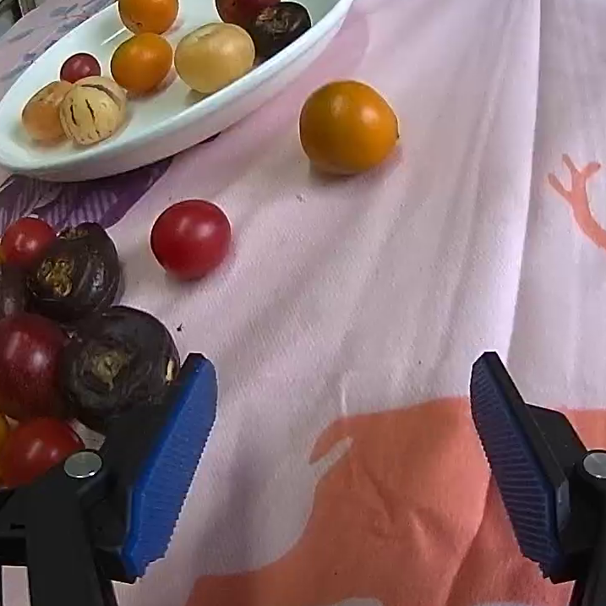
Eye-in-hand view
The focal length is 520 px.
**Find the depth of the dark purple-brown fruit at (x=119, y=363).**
0.146 m.

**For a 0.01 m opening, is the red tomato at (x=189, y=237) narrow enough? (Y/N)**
N.

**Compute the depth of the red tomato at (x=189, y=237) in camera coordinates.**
0.179 m.

